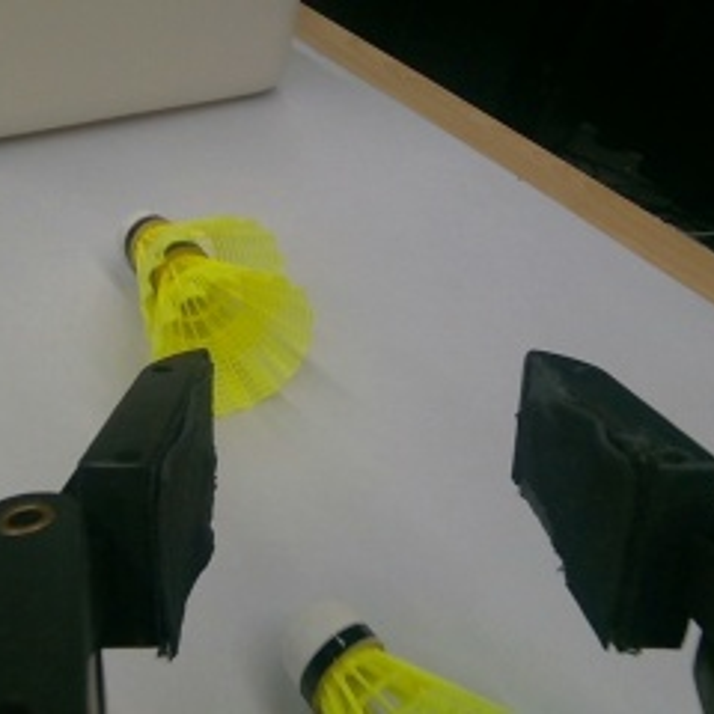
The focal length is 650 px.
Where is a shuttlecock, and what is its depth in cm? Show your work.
Pixel: (224, 304)
Edges: (205, 218), (249, 406)
Span in pixels = √((249 − 205)² + (406 − 218)²) = 193 px
Actual span ≈ 7.8 cm
Distance from the camera = focal length × actual span ÷ span in pixels = 650 × 7.8 ÷ 193 = 26.3 cm
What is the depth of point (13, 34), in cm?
31.4
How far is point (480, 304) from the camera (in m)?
0.332
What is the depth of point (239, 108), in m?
0.426
